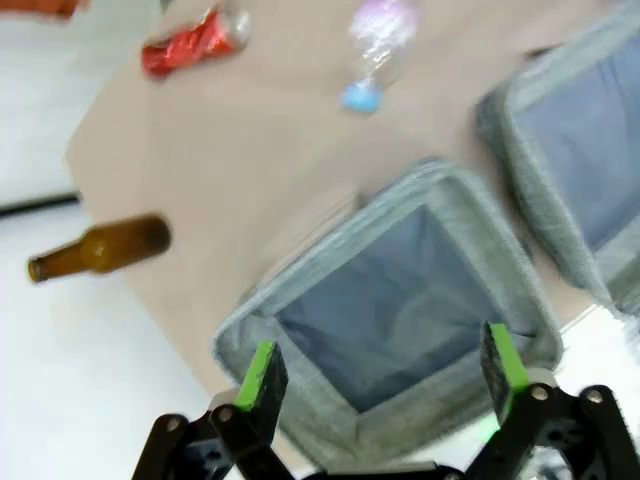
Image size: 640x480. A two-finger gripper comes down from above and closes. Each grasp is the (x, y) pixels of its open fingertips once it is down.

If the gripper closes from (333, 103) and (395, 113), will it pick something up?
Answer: Yes

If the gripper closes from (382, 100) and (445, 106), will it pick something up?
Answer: No

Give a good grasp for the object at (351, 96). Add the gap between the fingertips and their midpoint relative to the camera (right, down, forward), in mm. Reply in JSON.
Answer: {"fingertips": [[344, 117], [384, 85]], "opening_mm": 50, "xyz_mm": [42, -137, 326]}

